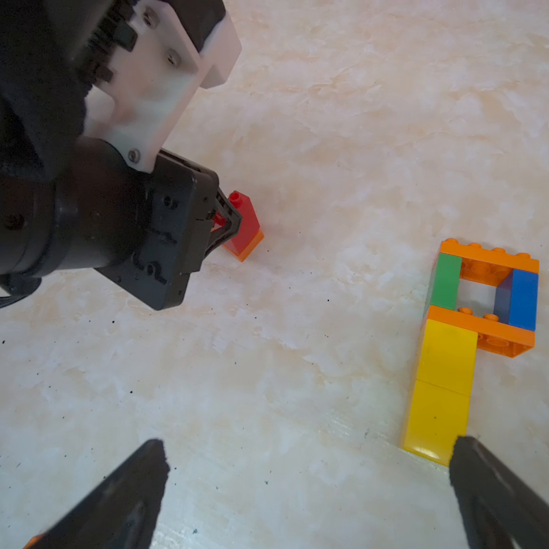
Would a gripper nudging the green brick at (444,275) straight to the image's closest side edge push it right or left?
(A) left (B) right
B
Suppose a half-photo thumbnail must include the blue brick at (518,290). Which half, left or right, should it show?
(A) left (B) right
B
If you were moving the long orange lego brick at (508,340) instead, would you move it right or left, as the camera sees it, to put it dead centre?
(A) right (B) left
B
